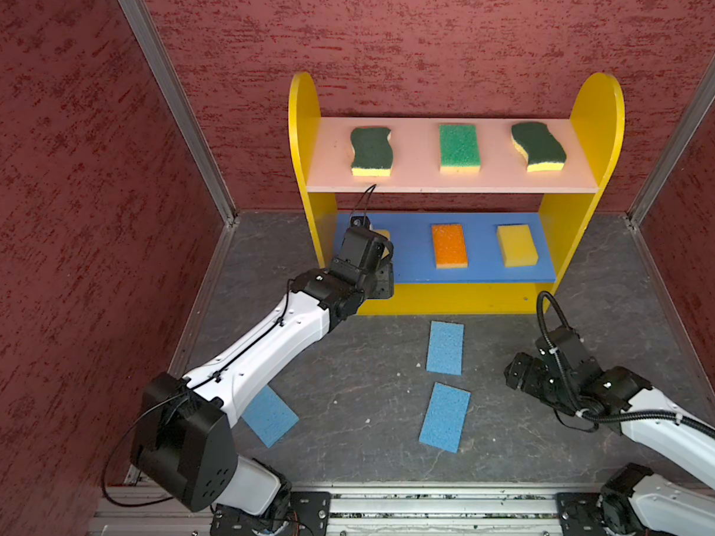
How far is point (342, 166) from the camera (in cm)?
73.9
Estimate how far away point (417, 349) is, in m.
0.970
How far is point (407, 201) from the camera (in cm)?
124.6
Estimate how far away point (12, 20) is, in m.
0.596
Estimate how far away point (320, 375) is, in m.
0.930
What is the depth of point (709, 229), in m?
0.976
